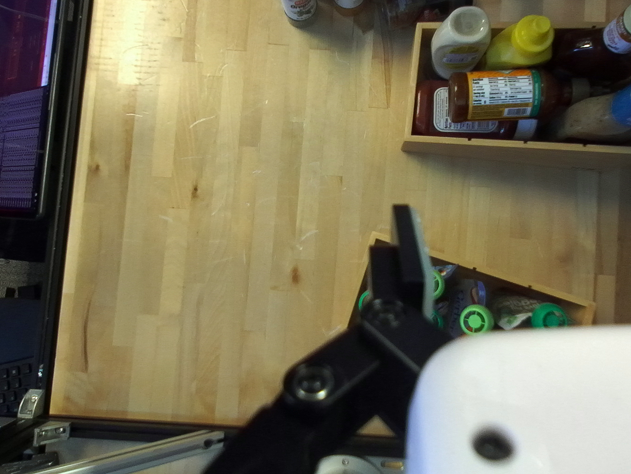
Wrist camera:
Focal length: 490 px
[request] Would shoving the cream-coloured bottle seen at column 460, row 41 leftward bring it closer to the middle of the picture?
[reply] yes
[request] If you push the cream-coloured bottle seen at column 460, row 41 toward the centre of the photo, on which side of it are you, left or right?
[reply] right
